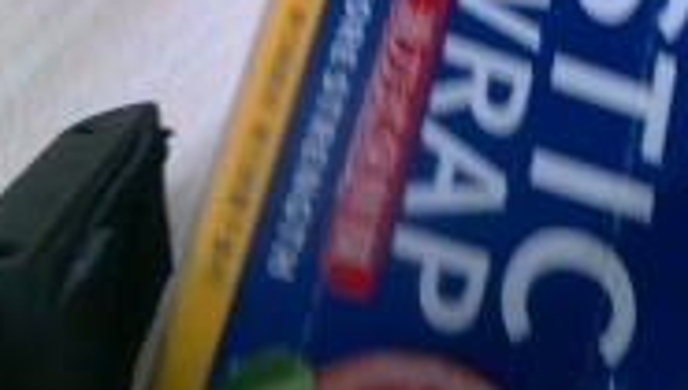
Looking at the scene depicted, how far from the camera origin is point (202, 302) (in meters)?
0.072

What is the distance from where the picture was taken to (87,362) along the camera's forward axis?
7.5cm

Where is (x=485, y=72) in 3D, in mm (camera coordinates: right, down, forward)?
(13, -11, 73)

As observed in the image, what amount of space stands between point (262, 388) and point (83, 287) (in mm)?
18

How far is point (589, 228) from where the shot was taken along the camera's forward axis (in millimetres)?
74

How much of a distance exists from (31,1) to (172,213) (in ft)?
0.147

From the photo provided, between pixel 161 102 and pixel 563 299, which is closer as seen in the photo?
pixel 563 299

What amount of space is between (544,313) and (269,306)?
24mm

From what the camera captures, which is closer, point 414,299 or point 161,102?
point 414,299

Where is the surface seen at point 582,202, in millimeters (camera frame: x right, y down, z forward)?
(22, 1, 74)

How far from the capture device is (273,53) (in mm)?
73

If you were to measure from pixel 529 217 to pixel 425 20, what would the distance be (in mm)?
20

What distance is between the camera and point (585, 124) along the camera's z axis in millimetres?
74

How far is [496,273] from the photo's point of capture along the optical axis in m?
0.073

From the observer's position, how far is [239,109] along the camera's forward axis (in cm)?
7.4

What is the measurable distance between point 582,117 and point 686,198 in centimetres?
1.3

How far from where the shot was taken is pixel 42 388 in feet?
0.227

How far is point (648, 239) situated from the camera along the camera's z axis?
0.076 metres

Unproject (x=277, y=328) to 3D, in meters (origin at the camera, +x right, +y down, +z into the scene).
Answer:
(-0.006, 0.011, 0.071)
